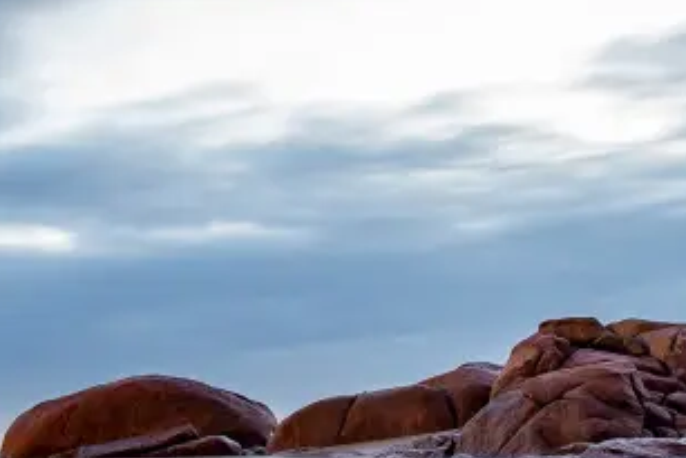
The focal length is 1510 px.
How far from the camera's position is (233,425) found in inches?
900

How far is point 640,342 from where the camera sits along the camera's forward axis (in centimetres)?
2144

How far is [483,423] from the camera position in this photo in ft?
60.5

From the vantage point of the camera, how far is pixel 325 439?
71.5 ft

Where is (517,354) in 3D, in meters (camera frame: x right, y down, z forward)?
(2.39, 1.72, 20.78)

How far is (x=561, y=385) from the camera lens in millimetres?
18408

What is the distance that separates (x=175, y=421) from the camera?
73.2ft

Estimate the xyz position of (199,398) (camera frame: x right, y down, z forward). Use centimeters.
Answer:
(-217, 257, 2278)

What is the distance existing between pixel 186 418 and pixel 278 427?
138 cm

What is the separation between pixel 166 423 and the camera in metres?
22.2

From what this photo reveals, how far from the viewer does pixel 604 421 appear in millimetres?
17493

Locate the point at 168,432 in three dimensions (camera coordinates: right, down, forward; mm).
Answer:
(-2512, 2929, 21636)

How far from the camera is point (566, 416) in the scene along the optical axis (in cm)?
1772

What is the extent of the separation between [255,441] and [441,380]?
9.79ft

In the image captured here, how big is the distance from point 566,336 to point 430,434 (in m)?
2.38
